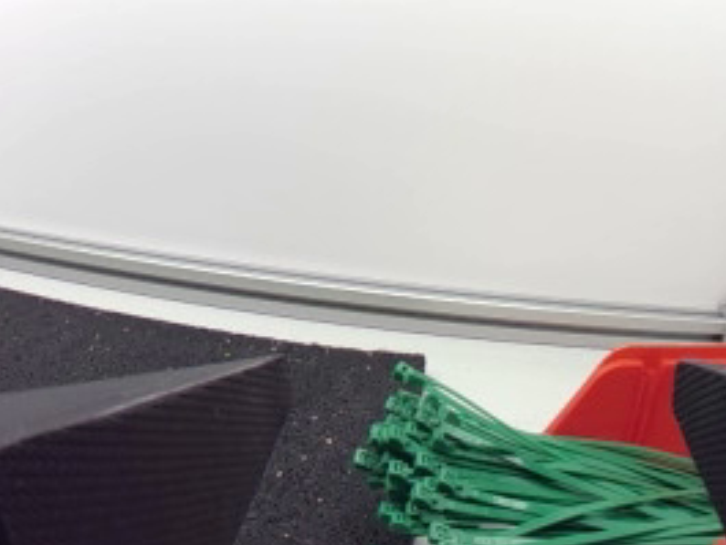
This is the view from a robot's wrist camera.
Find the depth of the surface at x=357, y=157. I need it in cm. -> approximately 62.2 cm
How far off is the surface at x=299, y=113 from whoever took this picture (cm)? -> approximately 61.7 cm
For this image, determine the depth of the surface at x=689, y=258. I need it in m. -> approximately 0.603 m
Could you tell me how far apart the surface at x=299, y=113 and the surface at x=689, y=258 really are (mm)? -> approximately 440 mm
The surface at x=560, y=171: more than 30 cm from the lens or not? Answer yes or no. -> yes
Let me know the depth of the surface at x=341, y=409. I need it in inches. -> approximately 17.5 in
